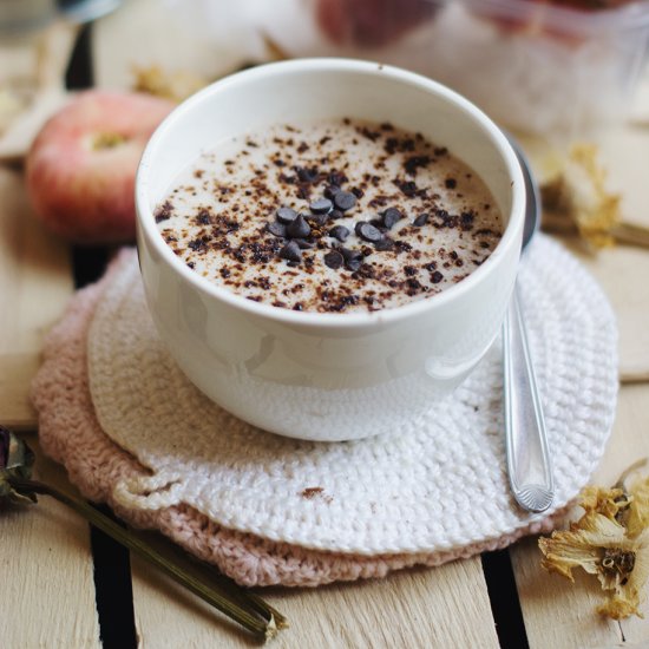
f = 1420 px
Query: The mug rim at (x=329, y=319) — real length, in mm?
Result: 107 mm
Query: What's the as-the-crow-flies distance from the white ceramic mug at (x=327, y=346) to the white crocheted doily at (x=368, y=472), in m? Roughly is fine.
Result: 0.06 m
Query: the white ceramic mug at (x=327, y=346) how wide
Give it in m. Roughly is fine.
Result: 0.10 m
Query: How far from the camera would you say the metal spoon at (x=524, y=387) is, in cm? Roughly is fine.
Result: 43 cm
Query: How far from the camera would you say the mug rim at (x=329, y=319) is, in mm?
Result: 368 mm
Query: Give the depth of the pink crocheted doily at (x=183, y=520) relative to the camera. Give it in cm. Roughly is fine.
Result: 41 cm
